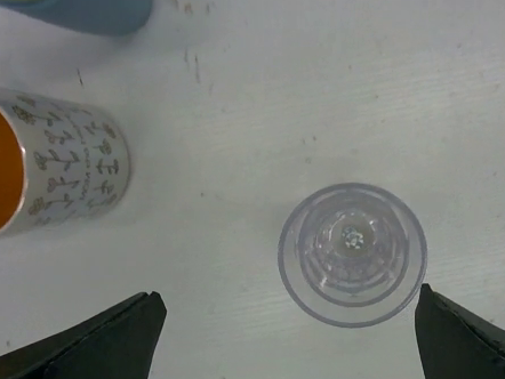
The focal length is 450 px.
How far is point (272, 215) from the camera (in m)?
0.340
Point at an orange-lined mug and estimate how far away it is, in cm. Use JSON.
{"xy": [24, 161], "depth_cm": 22.5}
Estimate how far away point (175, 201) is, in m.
0.345
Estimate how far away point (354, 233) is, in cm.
33.7
